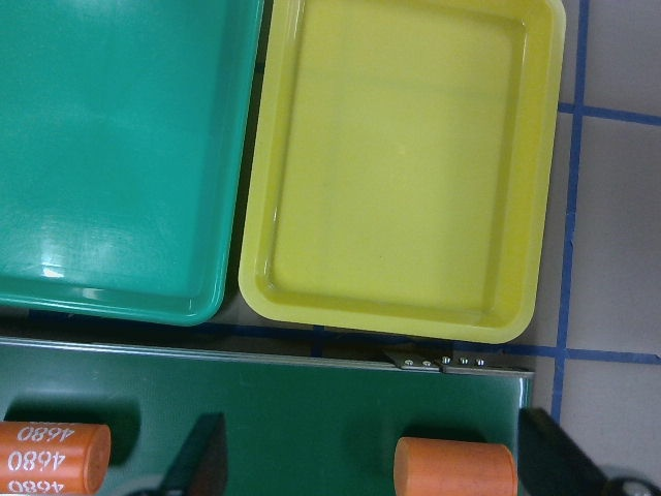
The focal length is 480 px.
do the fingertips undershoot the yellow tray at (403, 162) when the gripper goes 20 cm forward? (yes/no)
yes

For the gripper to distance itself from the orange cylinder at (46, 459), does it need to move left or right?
right

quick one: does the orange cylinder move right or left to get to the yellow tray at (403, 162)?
right

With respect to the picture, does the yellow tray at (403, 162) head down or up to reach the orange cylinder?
down

